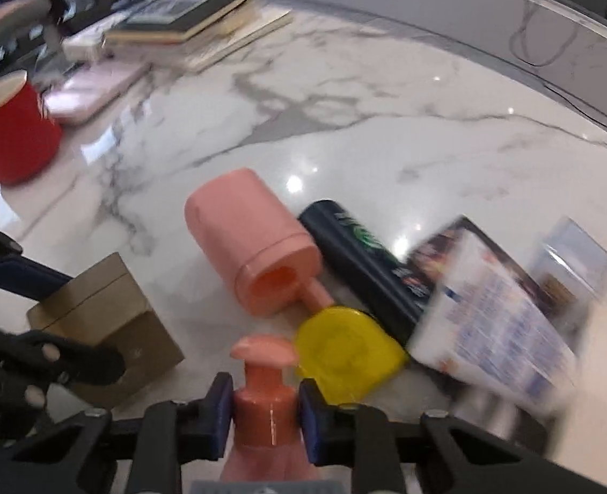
### Can you tell how far the pink pump bottle near <266, 392> is from the camera? (Unit: cm) Roughly is fine.
12 cm.

### Please tell me the depth of the spot at pixel <141, 278> as seen from the camera. (Unit: cm) Roughly is fine.
25 cm.

### What's the straight distance from the pink pump bottle near <266, 392> over to the red cup near <11, 128>? (Unit: cm) Roughly is fine.
34 cm.

### Which lies at the greater depth: the red cup near <11, 128> or the spot at pixel <539, 371>?
The red cup near <11, 128>.

### Camera distance of the spot at pixel <467, 72>? (Unit: cm) Roughly is fine.
43 cm.

